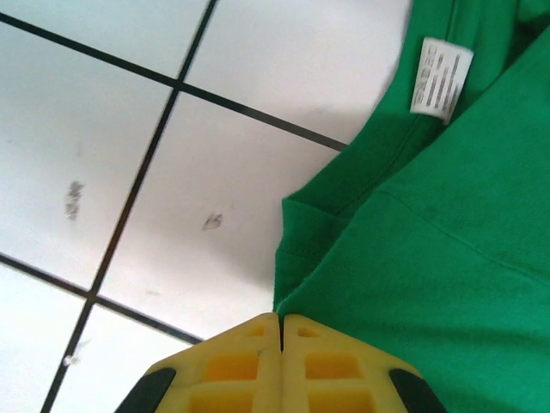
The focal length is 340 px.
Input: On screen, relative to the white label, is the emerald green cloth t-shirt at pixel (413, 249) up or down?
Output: Down
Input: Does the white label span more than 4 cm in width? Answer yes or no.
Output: No
